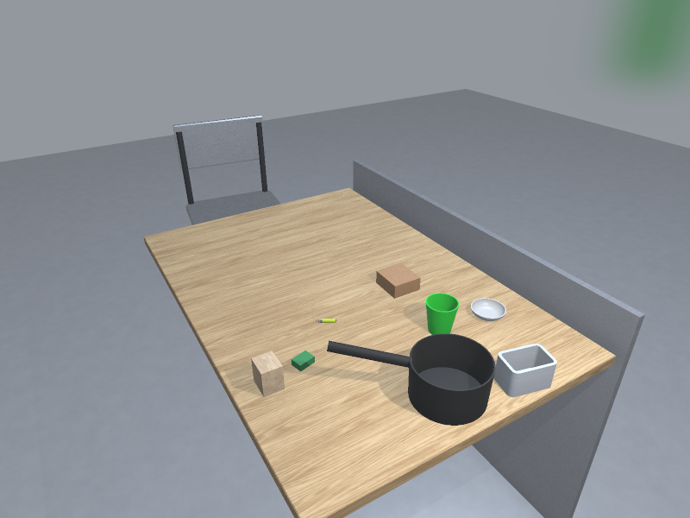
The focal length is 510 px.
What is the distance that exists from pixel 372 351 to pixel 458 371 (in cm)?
22.8

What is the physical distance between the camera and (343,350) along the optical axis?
1.024 m

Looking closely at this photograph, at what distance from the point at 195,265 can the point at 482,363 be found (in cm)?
89.5

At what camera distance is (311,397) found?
1.068 metres

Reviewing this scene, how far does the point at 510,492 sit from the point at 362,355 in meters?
0.994

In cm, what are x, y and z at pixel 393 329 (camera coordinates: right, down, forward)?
(12.1, 17.4, 126.3)

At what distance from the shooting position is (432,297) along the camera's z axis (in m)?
1.247

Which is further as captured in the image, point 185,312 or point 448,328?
point 185,312

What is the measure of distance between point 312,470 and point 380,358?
9.75 inches

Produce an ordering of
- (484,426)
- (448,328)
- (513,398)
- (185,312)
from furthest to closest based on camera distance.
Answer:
1. (185,312)
2. (448,328)
3. (513,398)
4. (484,426)

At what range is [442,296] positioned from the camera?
1251 millimetres

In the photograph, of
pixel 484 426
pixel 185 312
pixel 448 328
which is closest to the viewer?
pixel 484 426

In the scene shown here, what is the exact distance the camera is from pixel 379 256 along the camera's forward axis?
157.2 centimetres

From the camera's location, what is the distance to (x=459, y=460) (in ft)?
5.818

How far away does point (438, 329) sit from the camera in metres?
1.221

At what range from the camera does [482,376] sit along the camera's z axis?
1.080m

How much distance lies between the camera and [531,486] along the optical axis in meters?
1.602

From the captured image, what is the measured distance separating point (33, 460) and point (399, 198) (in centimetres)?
158.0

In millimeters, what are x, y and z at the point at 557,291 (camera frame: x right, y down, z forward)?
(544, 83, 1305)

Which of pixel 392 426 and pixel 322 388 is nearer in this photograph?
pixel 392 426

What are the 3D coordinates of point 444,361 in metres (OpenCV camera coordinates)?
(0.221, 0.226, 1.131)

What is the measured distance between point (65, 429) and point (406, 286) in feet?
4.694

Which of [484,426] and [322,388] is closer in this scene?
[484,426]
